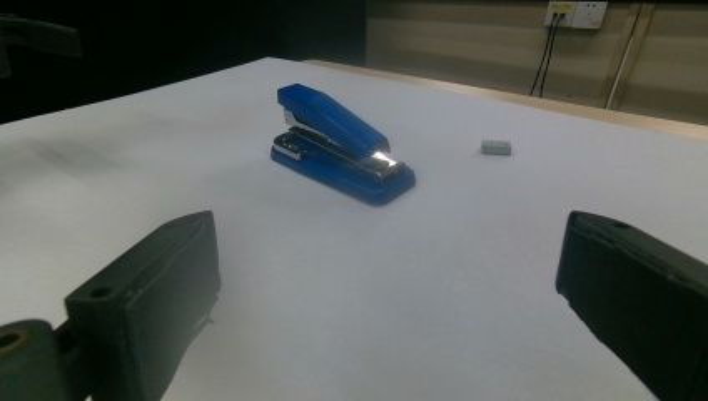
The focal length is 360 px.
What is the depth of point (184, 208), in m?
0.271
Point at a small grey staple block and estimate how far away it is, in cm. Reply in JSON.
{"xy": [498, 147], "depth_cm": 31.3}
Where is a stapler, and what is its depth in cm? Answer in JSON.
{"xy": [331, 147], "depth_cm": 29.0}
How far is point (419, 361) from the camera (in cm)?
15.9
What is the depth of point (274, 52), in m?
1.048
